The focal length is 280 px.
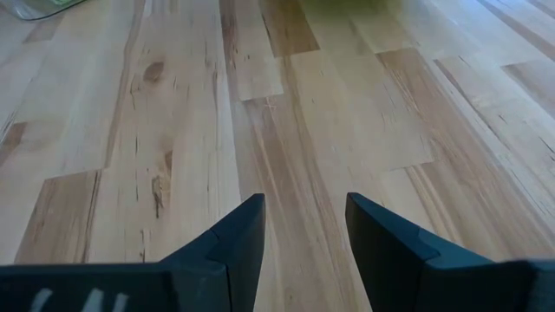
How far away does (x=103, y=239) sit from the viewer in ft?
0.531

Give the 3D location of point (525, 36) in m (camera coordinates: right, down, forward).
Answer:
(0.220, -0.108, 0.250)

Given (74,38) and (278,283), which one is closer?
(278,283)

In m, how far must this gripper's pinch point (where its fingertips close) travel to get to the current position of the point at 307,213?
0.057

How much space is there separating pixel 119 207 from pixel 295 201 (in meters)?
0.109

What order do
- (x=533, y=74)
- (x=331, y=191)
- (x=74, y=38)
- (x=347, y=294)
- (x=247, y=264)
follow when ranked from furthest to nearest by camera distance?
(x=74, y=38), (x=533, y=74), (x=331, y=191), (x=347, y=294), (x=247, y=264)

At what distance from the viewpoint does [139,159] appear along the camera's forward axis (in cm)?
19.6

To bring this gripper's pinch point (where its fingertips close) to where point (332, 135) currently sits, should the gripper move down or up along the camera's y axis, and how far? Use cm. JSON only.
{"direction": "up", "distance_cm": 3.3}

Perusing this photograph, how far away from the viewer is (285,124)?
20.6 centimetres

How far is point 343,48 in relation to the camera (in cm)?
25.6

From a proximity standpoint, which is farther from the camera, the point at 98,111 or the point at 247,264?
the point at 98,111

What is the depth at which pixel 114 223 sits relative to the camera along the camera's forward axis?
0.168 meters

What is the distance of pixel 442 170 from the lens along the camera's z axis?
0.175 m

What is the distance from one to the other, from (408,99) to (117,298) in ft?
0.727

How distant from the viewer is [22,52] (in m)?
0.285

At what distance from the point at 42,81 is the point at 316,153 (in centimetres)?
25.8

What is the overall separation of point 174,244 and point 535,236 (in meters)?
0.195

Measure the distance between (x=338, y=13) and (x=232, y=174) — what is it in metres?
0.215

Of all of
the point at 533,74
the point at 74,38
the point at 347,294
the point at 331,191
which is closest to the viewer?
the point at 347,294

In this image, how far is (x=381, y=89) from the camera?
0.726 feet

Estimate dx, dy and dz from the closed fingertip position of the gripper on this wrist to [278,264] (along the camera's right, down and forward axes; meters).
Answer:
(-0.011, 0.038, 0.039)

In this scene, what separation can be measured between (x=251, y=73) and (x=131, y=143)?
0.111 meters

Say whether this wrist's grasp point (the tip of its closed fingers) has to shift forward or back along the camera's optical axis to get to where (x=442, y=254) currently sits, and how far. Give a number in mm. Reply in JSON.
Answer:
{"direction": "back", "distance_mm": 48}

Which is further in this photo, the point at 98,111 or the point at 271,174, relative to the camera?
the point at 98,111

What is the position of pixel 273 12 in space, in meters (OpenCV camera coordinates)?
(-0.007, -0.155, 0.300)

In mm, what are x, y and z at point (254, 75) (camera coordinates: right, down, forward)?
(-22, -69, 241)

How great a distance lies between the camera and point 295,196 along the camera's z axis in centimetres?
17.1
